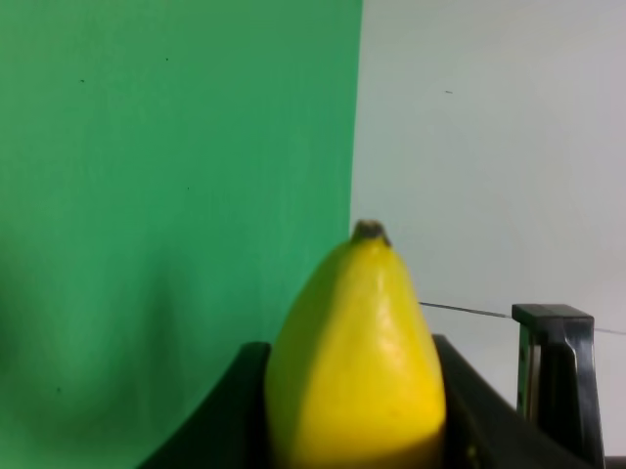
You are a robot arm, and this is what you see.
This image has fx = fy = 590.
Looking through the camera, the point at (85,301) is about 28 cm away.
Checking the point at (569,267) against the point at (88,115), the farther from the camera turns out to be the point at (569,267).
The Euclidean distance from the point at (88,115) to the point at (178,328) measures 14 cm.
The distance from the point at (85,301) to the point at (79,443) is 7 cm.
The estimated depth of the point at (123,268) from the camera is 30 cm.
